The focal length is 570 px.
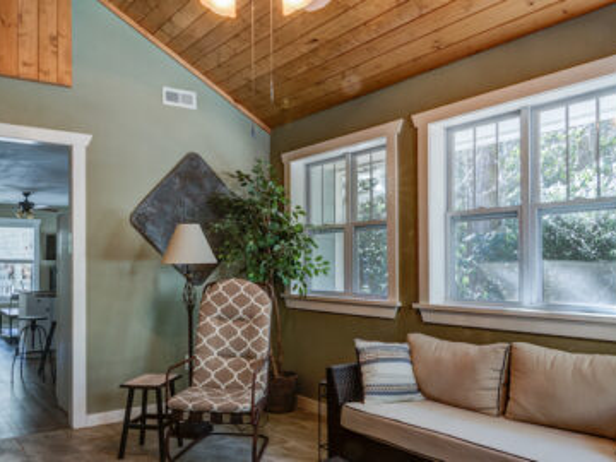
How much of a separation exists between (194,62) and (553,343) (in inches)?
139

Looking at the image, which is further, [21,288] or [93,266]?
[21,288]

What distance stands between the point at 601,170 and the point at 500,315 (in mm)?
976

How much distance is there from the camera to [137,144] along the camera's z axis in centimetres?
466

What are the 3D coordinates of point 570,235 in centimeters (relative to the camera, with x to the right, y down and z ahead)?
(146, 2, 321)

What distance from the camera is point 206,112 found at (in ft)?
16.5

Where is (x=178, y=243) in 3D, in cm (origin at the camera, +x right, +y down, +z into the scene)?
(-95, 9, 414)

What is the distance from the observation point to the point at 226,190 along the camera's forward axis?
16.7 feet

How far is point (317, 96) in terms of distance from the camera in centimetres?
465

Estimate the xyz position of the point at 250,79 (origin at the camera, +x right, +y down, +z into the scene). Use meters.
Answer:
(-0.48, -1.27, 4.74)

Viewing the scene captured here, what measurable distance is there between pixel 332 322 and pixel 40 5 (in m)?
3.32

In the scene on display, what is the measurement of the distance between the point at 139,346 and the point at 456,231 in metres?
2.67

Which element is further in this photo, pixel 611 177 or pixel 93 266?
pixel 93 266

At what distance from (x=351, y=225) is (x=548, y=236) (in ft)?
5.55

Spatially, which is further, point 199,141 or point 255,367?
point 199,141

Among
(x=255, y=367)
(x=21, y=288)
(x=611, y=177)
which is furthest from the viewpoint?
(x=21, y=288)

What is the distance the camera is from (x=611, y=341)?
9.46ft

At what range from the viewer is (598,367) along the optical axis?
2715 mm

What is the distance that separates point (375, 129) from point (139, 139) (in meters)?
1.95

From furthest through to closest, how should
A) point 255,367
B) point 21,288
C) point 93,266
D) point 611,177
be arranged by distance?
point 21,288
point 93,266
point 255,367
point 611,177

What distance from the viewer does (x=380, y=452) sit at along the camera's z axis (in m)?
3.04

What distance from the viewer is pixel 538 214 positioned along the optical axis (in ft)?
11.1

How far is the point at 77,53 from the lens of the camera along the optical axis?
439 centimetres
